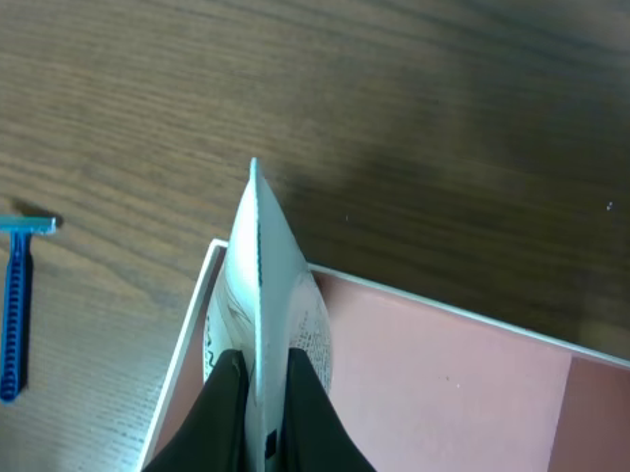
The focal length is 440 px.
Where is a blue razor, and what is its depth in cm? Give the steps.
Location: (22, 227)
Edges: (9, 402), (16, 217)
Size in the image = sqrt((16 - 9)**2 + (402 - 217)**2) = 185 px
Real size ~ 11.5 cm
Depth = focal length * real size / size in the image = 440 * 11.5 / 185 = 27.4 cm
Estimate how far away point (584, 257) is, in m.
0.246
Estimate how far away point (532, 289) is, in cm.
24.7
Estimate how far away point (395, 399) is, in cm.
24.6
